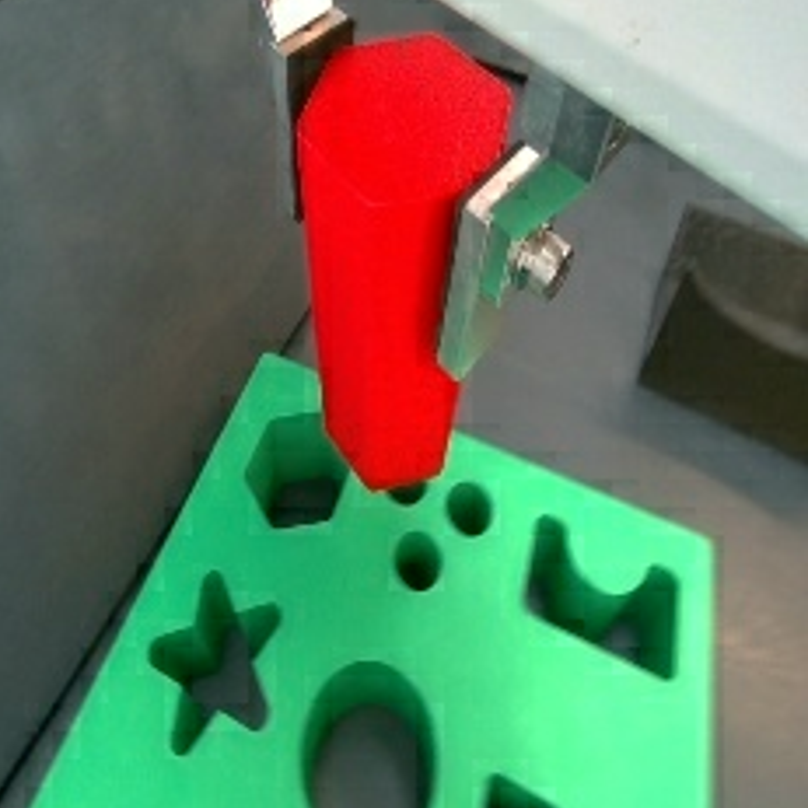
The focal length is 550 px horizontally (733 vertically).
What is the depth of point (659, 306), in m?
0.372
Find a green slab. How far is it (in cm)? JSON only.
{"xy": [543, 641], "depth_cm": 22.6}
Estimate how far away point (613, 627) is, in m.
0.272
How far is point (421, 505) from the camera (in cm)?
25.8
